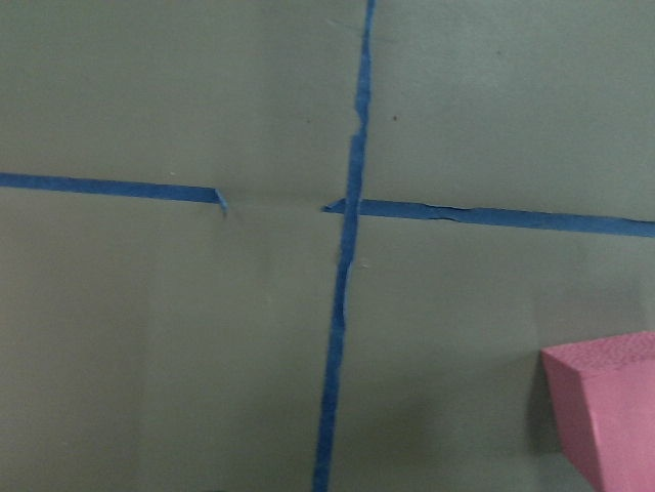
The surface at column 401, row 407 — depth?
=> 0.290 m.
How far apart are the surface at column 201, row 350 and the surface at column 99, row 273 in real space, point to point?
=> 0.088 m.
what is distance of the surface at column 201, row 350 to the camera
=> 0.309 m.
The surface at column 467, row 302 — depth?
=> 0.287 m.
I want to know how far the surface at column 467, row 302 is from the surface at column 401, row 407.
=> 0.075 m.
